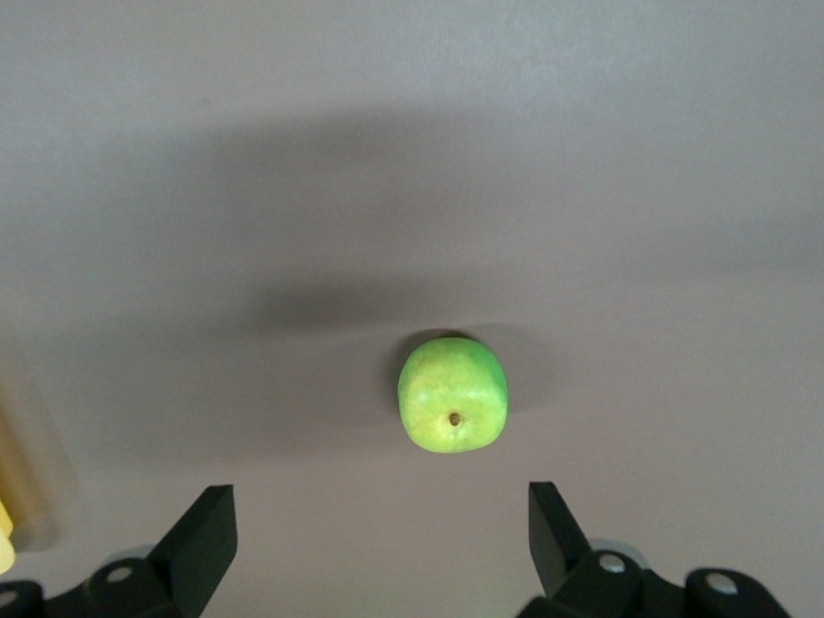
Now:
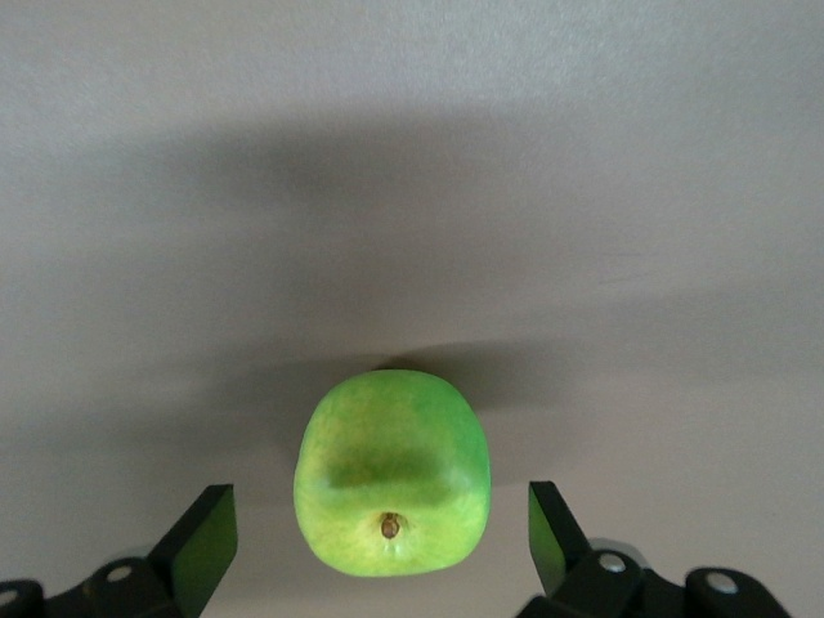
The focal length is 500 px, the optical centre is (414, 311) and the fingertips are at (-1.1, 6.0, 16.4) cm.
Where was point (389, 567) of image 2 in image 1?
[452, 443]
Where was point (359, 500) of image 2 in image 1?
[440, 402]
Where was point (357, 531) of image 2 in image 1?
[438, 420]
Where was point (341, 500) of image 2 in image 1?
[431, 402]
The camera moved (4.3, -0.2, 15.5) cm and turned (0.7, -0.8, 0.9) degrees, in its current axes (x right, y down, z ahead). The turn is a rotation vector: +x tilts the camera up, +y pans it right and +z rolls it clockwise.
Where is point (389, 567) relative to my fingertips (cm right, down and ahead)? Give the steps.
Match in image 1: (452, 443)
Lens distortion: small
With the camera's turn undone = (452, 443) rotated by (-0.7, 0.8, -0.9) degrees = (461, 449)
Shift in y = 449 - 567 = -118 px
Pixels from centre = 449 - 311 = 138 px
Depth = (focal length * move down - pixels from centre * move ahead) / shift = (500 * (-0.2) - 138 * 15.5) / (-118) = (-100 - 2139) / (-118) = -2239 / (-118) = 19.0 cm
Right of the camera = (x - centre x) * depth / focal length = (389 - 414) * 19.0 / 500 = -0.9 cm
Down from the camera = (y - centre y) * depth / focal length = (567 - 311) * 19.0 / 500 = 9.7 cm
From the fingertips = (right, down, depth) - fingertips = (-0.9, 9.7, 19.0) - (-1.1, 6.0, 16.4) = (0.2, 3.7, 2.6) cm
Between the fingers? no
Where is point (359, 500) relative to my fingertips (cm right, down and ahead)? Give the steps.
Match in image 1: (440, 402)
Lens distortion: small
With the camera's turn undone = (440, 402) rotated by (-0.7, 0.8, -0.9) degrees = (449, 408)
Shift in y = 408 - 500 = -92 px
Pixels from centre = 408 - 311 = 97 px
Depth = (focal length * move down - pixels from centre * move ahead) / shift = (500 * (-0.2) - 97 * 15.5) / (-92) = (-100 - 1503.5) / (-92) = -1603.5 / (-92) = 17.4 cm
Right of the camera = (x - centre x) * depth / focal length = (359 - 414) * 17.4 / 500 = -1.9 cm
Down from the camera = (y - centre y) * depth / focal length = (500 - 311) * 17.4 / 500 = 6.6 cm
From the fingertips = (right, down, depth) - fingertips = (-1.9, 6.6, 17.4) - (-1.1, 6.0, 16.4) = (-0.8, 0.6, 1.0) cm
Between the fingers? maybe
